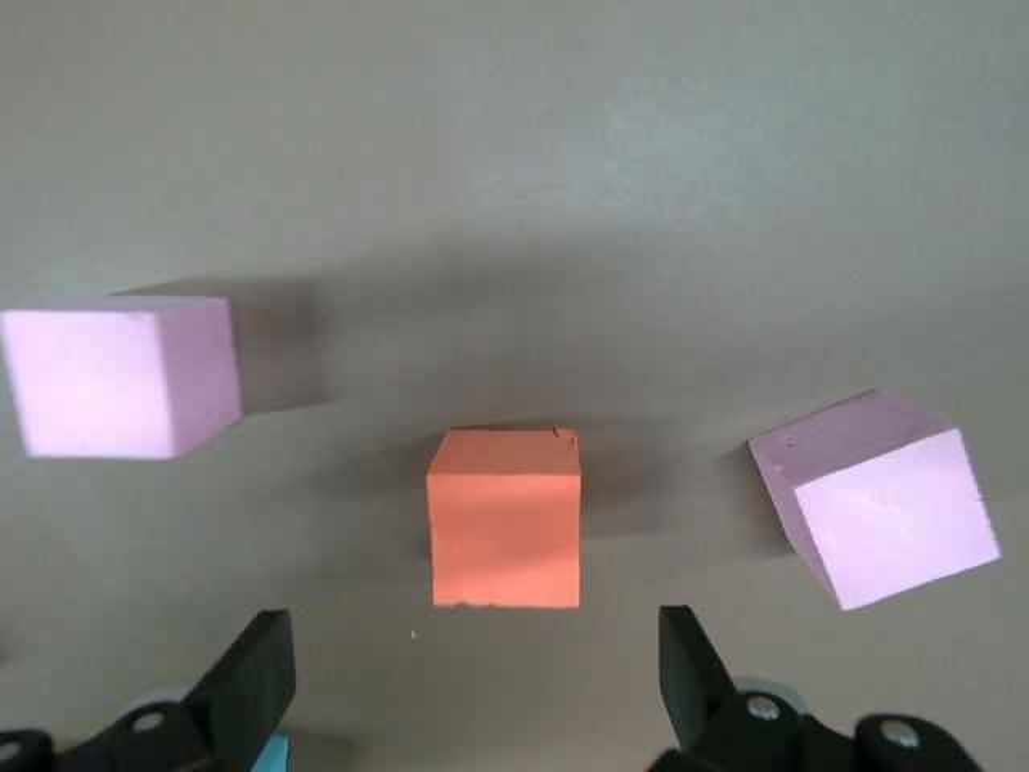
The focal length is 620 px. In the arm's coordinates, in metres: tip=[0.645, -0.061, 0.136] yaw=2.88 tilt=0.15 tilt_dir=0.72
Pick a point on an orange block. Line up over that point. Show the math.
Orange block: pixel (502, 486)
Spot straight below the gripper: (506, 487)
Gap right in the image ≈ -0.002 m
Gap up in the image ≈ 0.000 m
Image right, in the arm's axes = (cos(yaw), sin(yaw)) = (cos(2.88), sin(2.88)) = (-0.966, 0.259)
Image up, in the arm's axes = (-sin(yaw), cos(yaw)) = (-0.259, -0.966)
Move = gap right × image right + gap up × image up = -0.002 × (-0.966, 0.259) + 0.000 × (-0.259, -0.966) = (0.002, -0.001) m
Goal = tip + move = (0.645, -0.061) + (0.002, -0.001) = (0.647, -0.062) m
Length of the move = √(0.002² + (-0.001)²) = 0.002 m
Lined up before the move (within 0.02 m)? 0.002 < 0.02, so yes
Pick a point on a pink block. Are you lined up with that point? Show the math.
Pink block: pixel (119, 377)
Spot straight below the gripper: (506, 487)
Gap right in the image ≈ -0.152 m
Gap up in the image ≈ 0.046 m
Image right, in the arm's axes = (cos(yaw), sin(yaw)) = (cos(2.88), sin(2.88)) = (-0.966, 0.259)
Image up, in the arm's axes = (-sin(yaw), cos(yaw)) = (-0.259, -0.966)
Move = gap right × image right + gap up × image up = -0.152 × (-0.966, 0.259) + 0.046 × (-0.259, -0.966) = (0.135, -0.084) m
Goal = tip + move = (0.645, -0.061) + (0.135, -0.084) = (0.780, -0.145) m
Length of the move = √(0.135² + (-0.084)²) = 0.159 m
Lined up (within 0.02 m)? 0.159 ≥ 0.02, so no
